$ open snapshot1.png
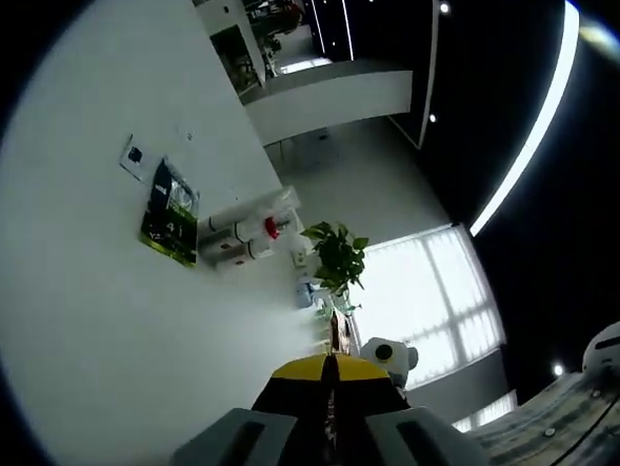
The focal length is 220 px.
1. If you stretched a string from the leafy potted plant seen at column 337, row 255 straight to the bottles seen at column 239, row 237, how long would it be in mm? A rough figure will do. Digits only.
747
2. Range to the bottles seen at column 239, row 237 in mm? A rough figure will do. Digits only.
335
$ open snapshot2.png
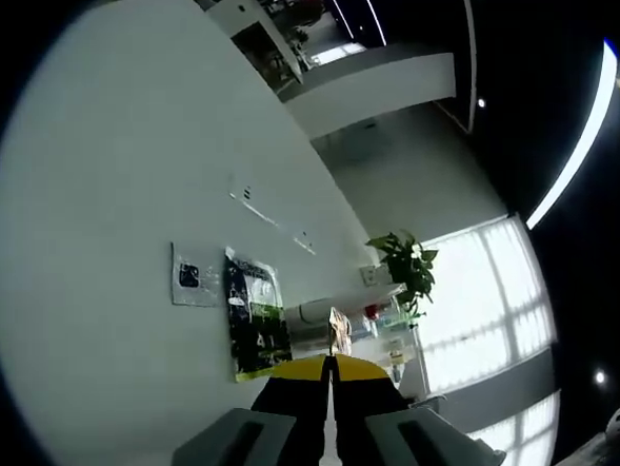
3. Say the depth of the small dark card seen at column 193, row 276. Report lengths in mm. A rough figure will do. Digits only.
202
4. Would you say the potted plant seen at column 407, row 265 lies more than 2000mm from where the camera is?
No
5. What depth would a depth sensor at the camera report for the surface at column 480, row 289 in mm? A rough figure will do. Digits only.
1828
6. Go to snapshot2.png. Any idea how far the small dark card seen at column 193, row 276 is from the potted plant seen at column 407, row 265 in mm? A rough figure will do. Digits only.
917
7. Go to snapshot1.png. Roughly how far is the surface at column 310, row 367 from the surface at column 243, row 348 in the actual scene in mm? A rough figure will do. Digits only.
345
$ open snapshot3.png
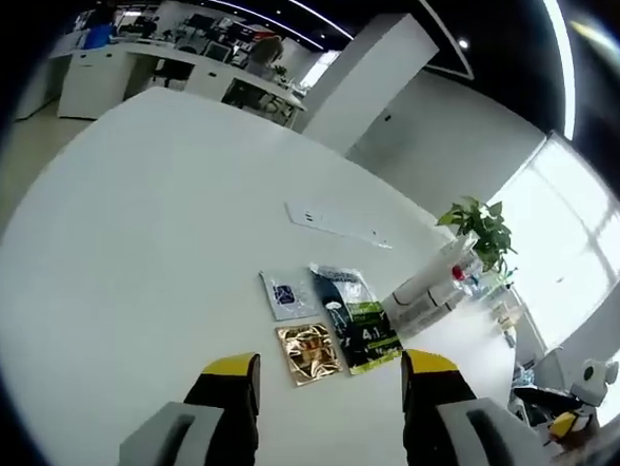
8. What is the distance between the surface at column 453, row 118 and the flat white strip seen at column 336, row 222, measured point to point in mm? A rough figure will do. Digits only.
2902
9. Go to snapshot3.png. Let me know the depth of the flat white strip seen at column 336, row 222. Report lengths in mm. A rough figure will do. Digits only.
449
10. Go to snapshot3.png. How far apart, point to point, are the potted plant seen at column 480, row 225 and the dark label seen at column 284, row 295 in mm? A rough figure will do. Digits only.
923
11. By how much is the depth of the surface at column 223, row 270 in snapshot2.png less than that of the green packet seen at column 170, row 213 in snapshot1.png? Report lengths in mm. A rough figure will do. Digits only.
44
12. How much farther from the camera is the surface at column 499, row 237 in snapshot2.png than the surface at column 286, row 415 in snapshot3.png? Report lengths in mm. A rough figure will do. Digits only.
1756
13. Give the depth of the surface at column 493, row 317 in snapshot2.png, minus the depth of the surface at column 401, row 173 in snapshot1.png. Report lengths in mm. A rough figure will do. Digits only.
-1257
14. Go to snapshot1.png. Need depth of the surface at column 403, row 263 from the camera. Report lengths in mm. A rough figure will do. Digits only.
2411
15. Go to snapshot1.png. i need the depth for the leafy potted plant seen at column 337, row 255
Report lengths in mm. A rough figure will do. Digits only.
1036
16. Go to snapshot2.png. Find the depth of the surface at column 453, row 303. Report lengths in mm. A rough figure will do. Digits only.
1924
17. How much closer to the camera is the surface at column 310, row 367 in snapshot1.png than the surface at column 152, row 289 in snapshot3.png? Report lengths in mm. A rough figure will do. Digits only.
73
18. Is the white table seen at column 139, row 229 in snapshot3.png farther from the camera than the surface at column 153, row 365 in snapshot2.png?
Yes
